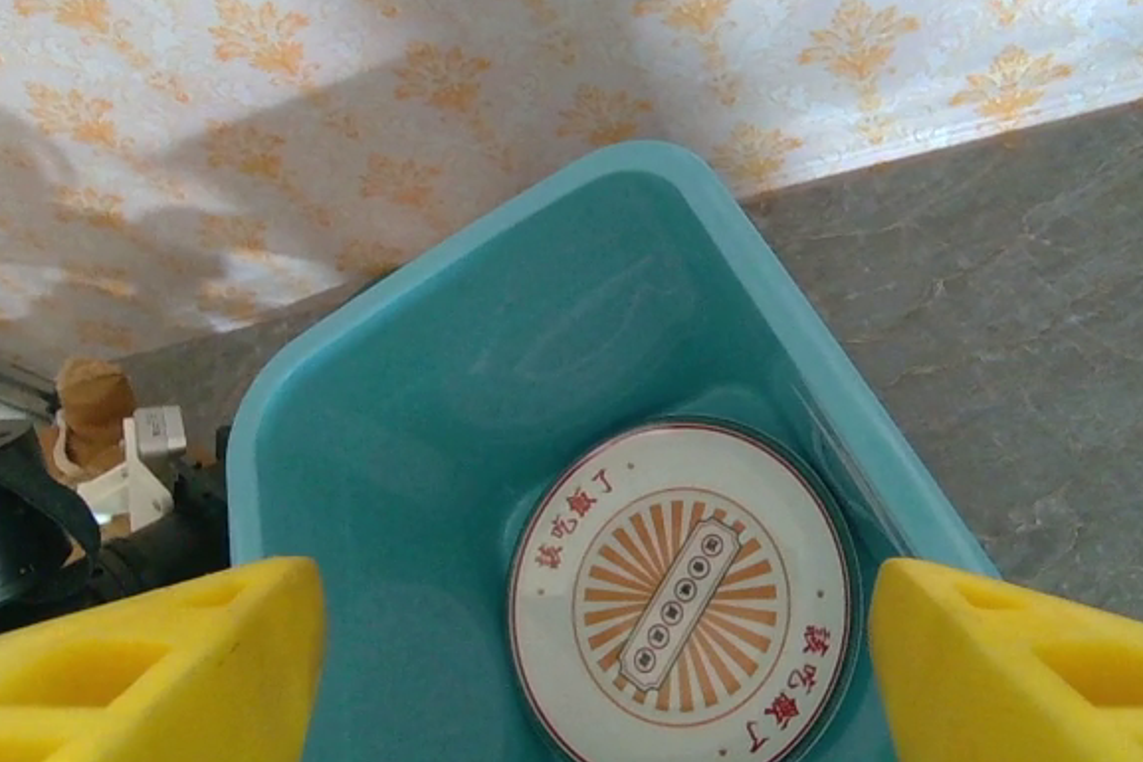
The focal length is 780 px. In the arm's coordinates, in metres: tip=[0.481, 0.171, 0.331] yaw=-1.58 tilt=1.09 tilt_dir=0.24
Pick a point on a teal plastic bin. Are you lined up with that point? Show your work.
Teal plastic bin: pixel (617, 299)
Where the gripper would land if it went straight down: (903, 746)
Offset right in the picture ≈ -0.078 m
Offset up in the picture ≈ 0.178 m
Picture right, in the arm's axes = (cos(yaw), sin(yaw)) = (cos(-1.58), sin(-1.58)) = (-0.009, -1.000)
Picture up, in the arm's axes = (-sin(yaw), cos(yaw)) = (1.000, -0.009)
Move = offset right * picture right + offset up * picture up = -0.078 * (-0.009, -1.000) + 0.178 * (1.000, -0.009) = (0.179, 0.076) m
Goal = tip + move = (0.481, 0.171) + (0.179, 0.076) = (0.660, 0.247) m
Length of the move = sqrt(0.179^2 + 0.076^2) = 0.194 m
Lined up (within 0.02 m)? 0.194 >= 0.02, so no
